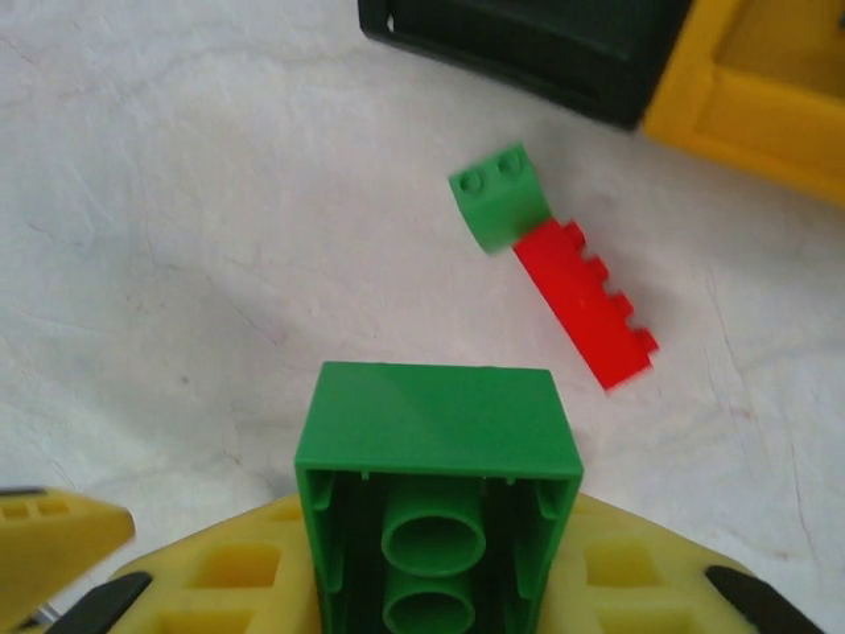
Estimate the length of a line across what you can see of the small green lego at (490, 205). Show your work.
Actual span: about 3.1 cm
Edge pixels: (463, 219), (538, 181)
Span in pixels = sqrt((538 - 463)^2 + (219 - 181)^2) = 84 px
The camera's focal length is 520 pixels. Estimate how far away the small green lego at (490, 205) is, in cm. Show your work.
Distance from the camera = focal length * actual span / span in pixels = 520 * 3.1 / 84 = 19.2 cm
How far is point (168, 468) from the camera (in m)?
0.289
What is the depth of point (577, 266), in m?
0.188
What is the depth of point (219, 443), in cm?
27.7
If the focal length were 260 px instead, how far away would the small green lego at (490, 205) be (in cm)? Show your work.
Distance from the camera = focal length * actual span / span in pixels = 260 * 3.1 / 84 = 9.6 cm
